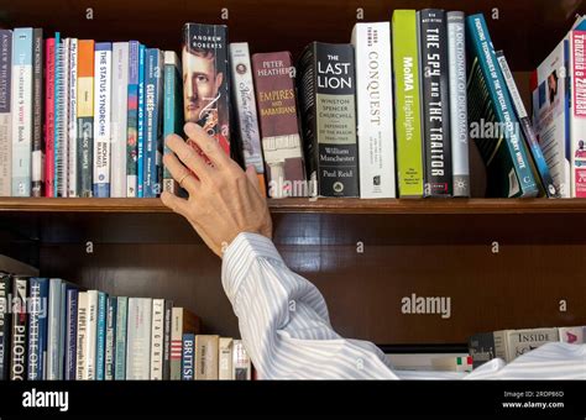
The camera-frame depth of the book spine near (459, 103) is 6 ft.
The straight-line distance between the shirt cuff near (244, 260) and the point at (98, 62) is 1 ft.
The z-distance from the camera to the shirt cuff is 5 ft.
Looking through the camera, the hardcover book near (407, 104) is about 6 ft away.
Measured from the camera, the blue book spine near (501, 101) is 6 ft away.
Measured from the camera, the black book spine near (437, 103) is 6 ft away.
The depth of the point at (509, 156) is 6 ft.
